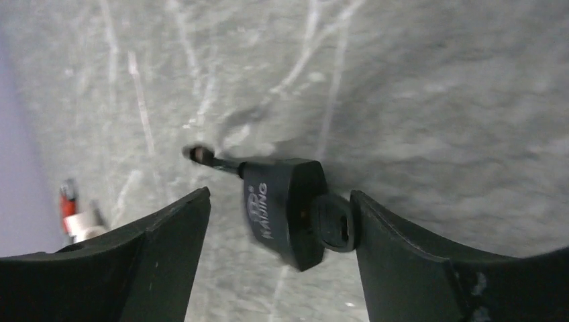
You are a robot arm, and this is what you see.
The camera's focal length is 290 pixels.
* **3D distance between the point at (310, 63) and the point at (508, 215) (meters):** 0.11
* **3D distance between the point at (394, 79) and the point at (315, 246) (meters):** 0.09
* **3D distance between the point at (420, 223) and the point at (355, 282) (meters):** 0.06
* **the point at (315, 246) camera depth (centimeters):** 15
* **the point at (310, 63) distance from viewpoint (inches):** 6
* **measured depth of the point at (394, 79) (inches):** 5
